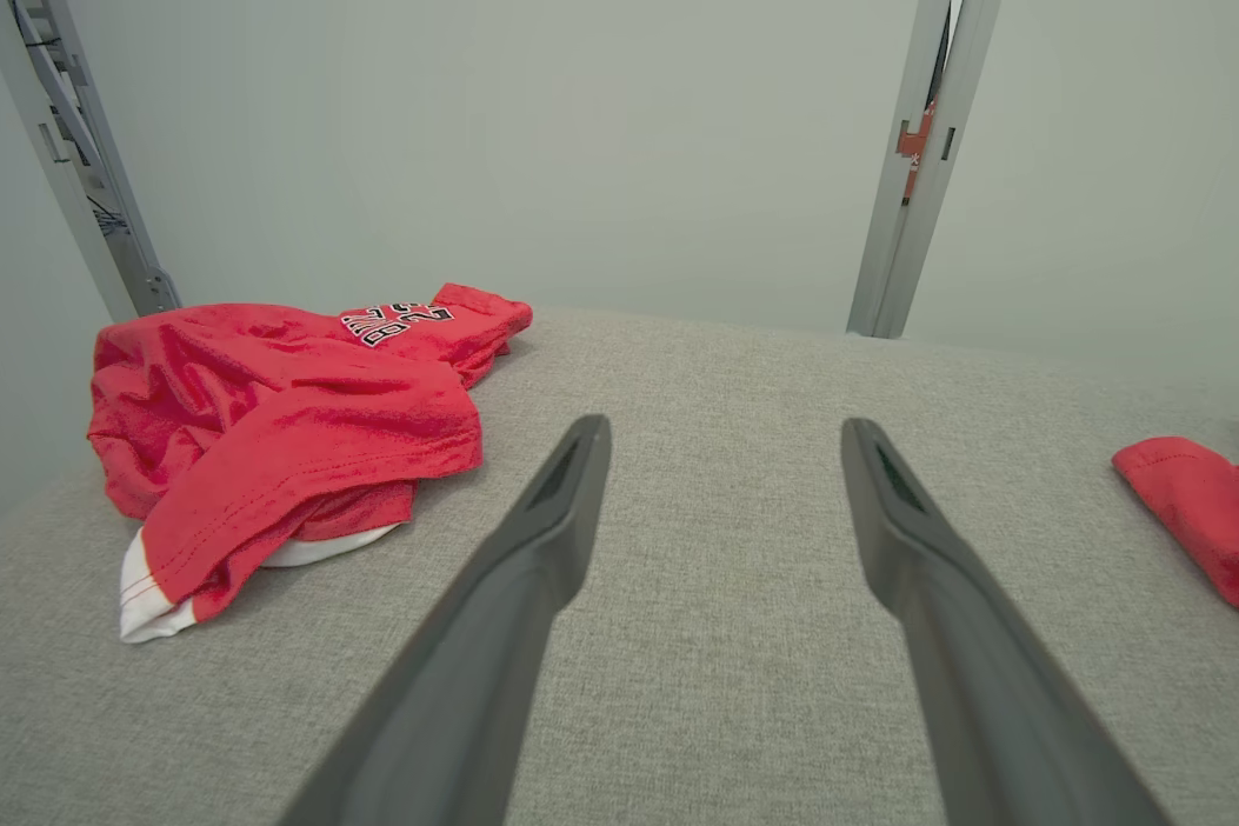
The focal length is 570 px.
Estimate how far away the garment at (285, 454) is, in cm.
23.0
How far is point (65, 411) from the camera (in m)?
0.524
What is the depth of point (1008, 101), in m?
0.612
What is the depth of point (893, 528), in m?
0.078
